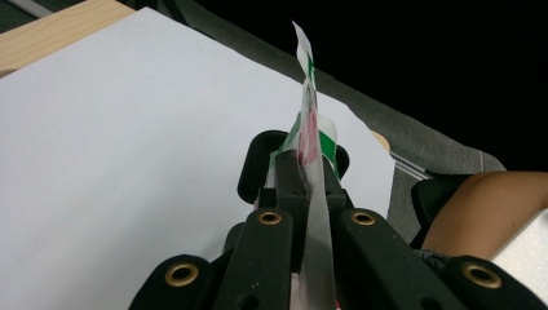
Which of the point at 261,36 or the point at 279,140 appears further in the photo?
the point at 261,36

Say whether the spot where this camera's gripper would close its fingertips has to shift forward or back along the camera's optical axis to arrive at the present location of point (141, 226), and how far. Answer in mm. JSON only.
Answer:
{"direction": "forward", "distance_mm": 170}

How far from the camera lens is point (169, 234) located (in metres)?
0.29

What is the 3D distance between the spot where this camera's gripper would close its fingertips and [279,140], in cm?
7.6

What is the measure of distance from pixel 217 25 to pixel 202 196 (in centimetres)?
159.0

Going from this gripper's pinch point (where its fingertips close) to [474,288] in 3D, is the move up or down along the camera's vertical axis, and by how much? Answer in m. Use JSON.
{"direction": "down", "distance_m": 0.018}

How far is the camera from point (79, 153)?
311 mm

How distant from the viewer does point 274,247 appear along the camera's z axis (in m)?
0.06

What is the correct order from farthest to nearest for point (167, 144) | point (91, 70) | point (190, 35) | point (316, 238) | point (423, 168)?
point (423, 168) → point (190, 35) → point (91, 70) → point (167, 144) → point (316, 238)

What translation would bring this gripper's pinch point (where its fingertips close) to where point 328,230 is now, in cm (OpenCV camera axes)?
(0.5, 1.2, -4.0)

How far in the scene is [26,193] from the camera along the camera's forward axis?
0.27 metres

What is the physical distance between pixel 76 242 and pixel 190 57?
0.31 metres

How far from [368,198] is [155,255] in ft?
0.89

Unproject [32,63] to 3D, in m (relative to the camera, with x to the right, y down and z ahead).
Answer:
(-0.316, -0.120, 0.364)

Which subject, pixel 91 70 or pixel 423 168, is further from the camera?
pixel 423 168

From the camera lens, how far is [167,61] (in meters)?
0.43

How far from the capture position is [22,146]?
11.75 inches

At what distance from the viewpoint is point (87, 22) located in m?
0.47

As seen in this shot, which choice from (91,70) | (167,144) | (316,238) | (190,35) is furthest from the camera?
(190,35)

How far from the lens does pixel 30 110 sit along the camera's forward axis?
1.065 feet

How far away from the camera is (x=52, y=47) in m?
0.42

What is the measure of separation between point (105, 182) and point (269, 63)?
54.84 inches

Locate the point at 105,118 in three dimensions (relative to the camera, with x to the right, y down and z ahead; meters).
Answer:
(-0.209, -0.046, 0.346)

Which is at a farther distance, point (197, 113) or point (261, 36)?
point (261, 36)

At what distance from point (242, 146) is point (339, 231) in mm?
311

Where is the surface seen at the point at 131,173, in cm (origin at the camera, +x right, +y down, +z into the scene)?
(-16.1, 2.1, 31.4)

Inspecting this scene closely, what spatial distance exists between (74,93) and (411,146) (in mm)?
1521
